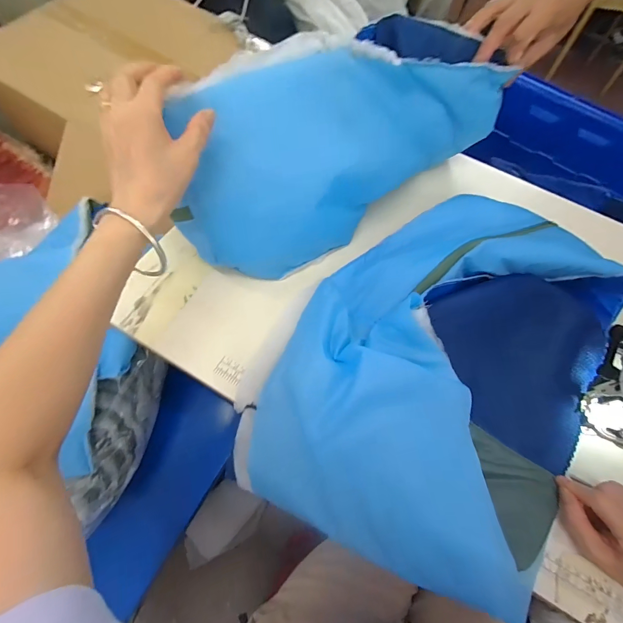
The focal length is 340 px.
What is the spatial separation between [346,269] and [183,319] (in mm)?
217

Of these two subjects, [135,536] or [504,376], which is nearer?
[504,376]

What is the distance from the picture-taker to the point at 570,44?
4.545 feet

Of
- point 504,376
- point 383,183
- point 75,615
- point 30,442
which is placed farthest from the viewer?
point 383,183

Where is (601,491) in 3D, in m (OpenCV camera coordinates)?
(0.282, 0.176, 0.312)

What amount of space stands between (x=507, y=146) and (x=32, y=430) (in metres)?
1.168

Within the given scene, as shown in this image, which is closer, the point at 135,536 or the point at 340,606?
the point at 340,606

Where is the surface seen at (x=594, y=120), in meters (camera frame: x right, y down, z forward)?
(0.678, -0.456, 0.813)

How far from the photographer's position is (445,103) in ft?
1.482

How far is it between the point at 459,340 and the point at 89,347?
1.304 ft

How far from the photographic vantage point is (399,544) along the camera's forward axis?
28.4 cm

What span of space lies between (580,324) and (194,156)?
45.6 cm

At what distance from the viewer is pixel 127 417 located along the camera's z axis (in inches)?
19.39

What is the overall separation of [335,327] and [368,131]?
23.4cm

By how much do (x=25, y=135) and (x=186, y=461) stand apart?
0.757m

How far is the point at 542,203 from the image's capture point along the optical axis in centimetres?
55.6

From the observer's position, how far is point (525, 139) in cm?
92.2

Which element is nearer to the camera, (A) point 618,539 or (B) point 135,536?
(A) point 618,539

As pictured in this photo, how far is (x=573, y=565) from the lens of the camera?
318mm

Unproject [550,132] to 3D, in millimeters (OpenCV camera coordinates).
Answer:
(620, -462, 883)

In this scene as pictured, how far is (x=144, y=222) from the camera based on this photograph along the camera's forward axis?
11.45 inches

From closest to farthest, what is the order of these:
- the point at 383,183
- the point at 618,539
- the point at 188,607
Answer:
the point at 618,539, the point at 383,183, the point at 188,607

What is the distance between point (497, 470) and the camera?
347 millimetres
